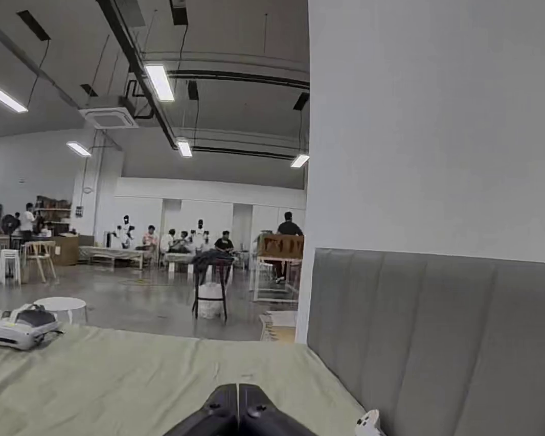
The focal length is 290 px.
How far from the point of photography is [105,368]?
0.614 m

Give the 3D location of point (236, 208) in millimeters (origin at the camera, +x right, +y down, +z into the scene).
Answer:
(-938, -266, 7707)

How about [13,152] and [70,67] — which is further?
[13,152]

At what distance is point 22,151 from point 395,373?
1012.9cm

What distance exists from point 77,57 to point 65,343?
7.371 metres

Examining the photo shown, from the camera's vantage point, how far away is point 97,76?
19.986 ft

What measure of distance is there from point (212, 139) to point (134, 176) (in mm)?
2507

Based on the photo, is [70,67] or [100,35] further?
[70,67]

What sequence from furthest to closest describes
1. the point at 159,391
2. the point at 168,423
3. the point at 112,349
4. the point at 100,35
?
the point at 100,35, the point at 112,349, the point at 159,391, the point at 168,423

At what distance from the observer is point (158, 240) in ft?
23.097

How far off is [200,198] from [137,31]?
440.8 cm

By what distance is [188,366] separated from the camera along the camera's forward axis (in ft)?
2.399

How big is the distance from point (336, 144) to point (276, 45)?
5617 mm

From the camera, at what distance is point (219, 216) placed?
7.489 metres

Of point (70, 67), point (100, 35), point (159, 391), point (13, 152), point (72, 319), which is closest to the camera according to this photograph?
point (159, 391)

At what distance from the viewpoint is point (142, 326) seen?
8.063ft

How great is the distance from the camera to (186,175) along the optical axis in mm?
7641

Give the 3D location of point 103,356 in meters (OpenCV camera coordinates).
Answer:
(-0.495, 0.398, 0.687)

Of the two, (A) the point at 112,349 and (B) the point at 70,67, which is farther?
(B) the point at 70,67

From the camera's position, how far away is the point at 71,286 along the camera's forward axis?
3717 mm

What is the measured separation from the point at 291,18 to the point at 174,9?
2.256 m

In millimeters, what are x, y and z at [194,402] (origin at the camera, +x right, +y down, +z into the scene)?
(-169, 410, 543)

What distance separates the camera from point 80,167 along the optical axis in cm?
699.2
